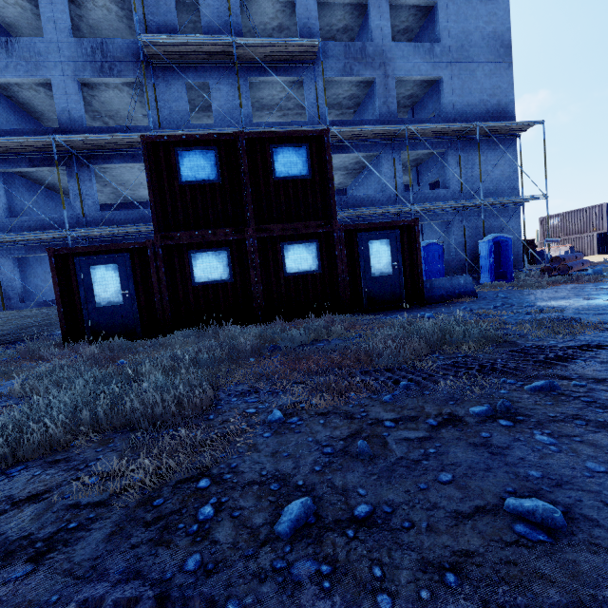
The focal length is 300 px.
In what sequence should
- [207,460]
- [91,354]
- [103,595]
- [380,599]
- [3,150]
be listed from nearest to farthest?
[380,599]
[103,595]
[207,460]
[91,354]
[3,150]

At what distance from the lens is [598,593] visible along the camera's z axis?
965 millimetres

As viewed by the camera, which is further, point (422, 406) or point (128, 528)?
point (422, 406)

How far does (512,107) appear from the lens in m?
18.0

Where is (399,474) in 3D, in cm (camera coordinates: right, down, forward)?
(55, 98, 174)

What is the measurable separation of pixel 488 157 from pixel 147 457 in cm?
2208

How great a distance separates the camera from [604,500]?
1.41 meters

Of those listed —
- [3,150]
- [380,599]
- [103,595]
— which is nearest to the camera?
[380,599]

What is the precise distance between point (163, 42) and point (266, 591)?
61.7 feet

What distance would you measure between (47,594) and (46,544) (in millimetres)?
375

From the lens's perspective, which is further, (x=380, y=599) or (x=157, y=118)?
(x=157, y=118)

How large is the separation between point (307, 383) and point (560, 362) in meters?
2.67

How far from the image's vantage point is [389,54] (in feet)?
54.6

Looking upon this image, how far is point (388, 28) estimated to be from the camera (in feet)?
54.2

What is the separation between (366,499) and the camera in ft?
5.18

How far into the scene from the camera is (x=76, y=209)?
48.1 feet

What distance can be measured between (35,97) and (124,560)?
2319 centimetres

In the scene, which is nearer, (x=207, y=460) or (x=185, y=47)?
(x=207, y=460)

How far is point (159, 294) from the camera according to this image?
26.0 feet

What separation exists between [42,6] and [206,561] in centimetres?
2263

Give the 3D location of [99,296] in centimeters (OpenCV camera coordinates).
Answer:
(-523, -18, 777)

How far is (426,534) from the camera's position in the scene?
1334mm

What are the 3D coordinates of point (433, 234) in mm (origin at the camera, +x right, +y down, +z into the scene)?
(8731, -4701, 20469)
